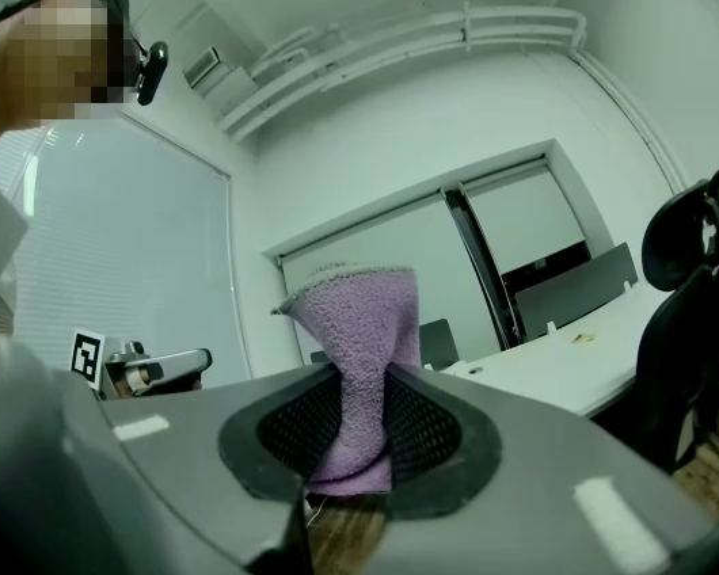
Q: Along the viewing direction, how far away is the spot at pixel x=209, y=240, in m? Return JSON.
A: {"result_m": 1.16}
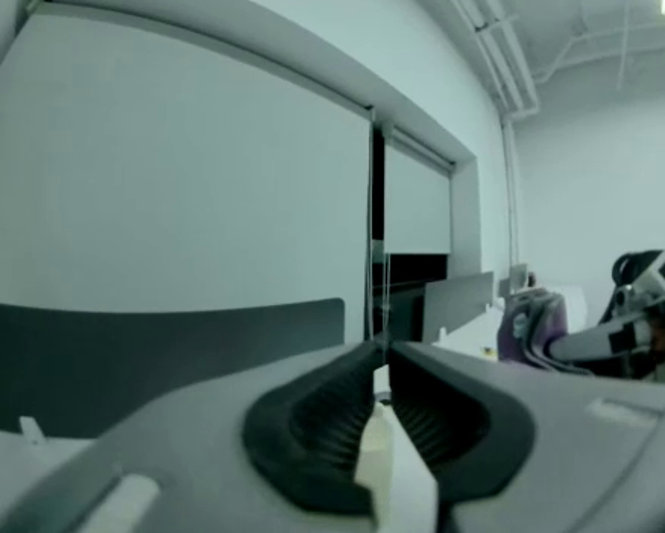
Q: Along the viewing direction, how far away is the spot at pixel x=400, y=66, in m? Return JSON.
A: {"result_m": 0.77}
